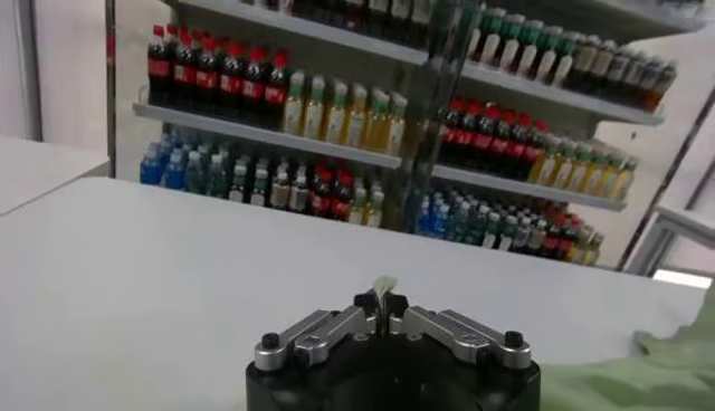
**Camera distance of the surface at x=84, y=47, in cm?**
171.7 cm or so.

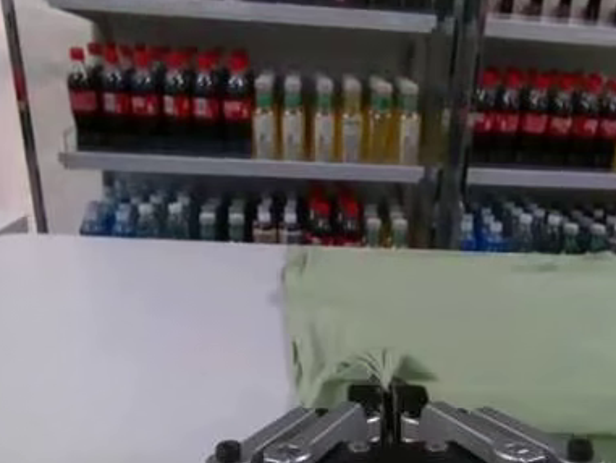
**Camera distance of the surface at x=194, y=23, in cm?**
157.2 cm or so.

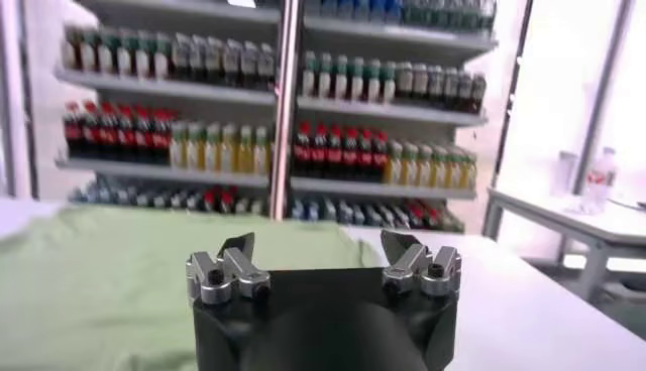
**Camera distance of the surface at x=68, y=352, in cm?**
23.0 cm or so.

